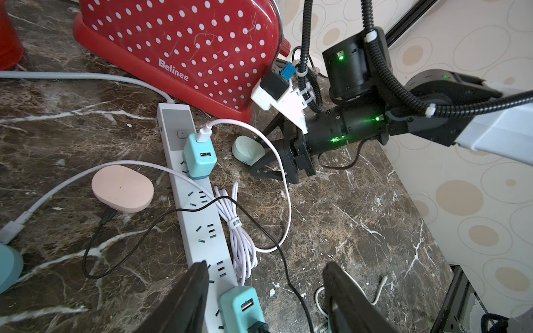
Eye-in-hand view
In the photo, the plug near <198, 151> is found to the left of the gripper.
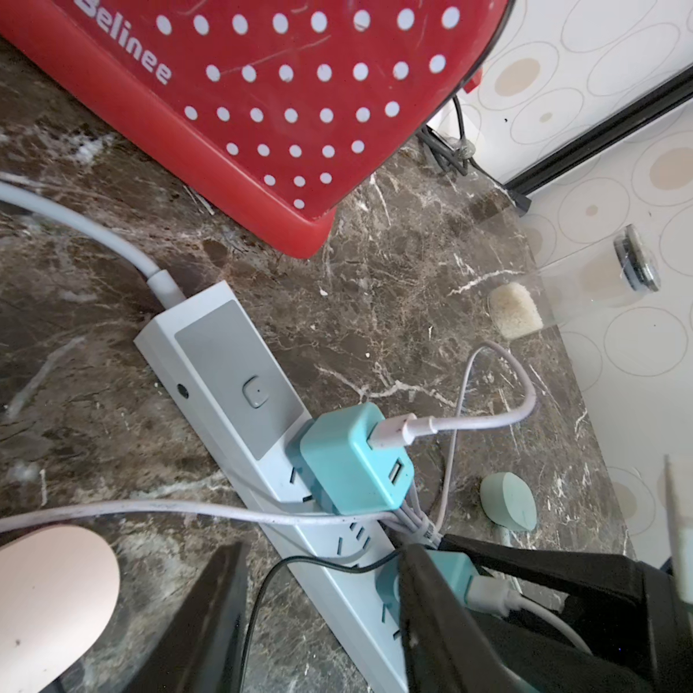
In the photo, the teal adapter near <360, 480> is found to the right of the gripper.
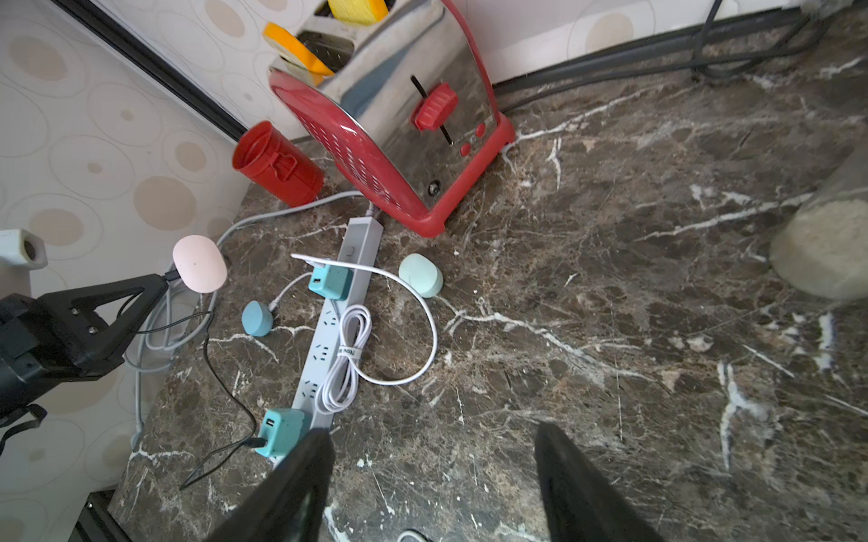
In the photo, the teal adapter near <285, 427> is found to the left of the gripper.
